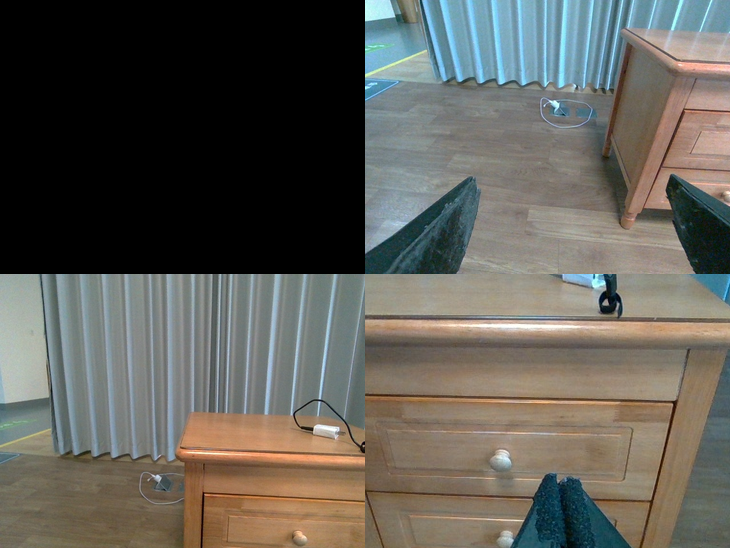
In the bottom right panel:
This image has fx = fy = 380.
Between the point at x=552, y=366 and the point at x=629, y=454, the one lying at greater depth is the point at x=629, y=454.
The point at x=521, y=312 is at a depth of 366 mm.
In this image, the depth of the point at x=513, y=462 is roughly 456 mm.
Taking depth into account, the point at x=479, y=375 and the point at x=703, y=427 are 248 mm apart.
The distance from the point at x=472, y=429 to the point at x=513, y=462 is 66 mm.
